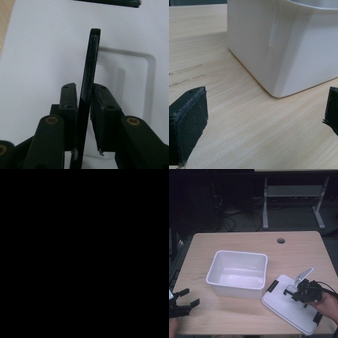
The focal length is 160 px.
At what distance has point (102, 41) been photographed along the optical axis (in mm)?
175

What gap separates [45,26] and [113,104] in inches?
5.32

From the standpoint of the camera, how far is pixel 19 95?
0.16m

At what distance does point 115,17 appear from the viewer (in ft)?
0.59

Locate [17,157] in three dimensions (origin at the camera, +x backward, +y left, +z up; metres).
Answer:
(-0.056, 0.025, -0.028)

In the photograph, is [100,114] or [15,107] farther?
[15,107]

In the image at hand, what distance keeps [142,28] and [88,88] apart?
0.13 m

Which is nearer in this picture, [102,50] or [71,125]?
[71,125]

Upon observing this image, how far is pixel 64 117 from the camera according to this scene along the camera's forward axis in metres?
0.07

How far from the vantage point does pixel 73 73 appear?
0.547 ft

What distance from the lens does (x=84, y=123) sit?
0.09m

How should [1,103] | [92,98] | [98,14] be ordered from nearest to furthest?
[92,98] < [1,103] < [98,14]

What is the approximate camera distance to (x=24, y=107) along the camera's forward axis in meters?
0.16

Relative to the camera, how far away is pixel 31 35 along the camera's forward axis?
17.0 cm

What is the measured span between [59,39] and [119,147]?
13.4 cm

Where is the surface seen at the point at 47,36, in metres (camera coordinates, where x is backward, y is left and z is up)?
(-0.171, 0.042, 0.054)

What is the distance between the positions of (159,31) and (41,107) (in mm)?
154

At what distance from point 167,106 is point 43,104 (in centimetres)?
12.8

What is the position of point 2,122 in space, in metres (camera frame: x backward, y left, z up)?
(-0.154, 0.086, -0.040)

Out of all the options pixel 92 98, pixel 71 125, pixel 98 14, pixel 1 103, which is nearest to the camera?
pixel 71 125

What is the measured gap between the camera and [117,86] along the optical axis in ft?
0.55

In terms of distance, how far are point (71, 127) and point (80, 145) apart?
1.8cm

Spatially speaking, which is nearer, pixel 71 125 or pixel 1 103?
pixel 71 125
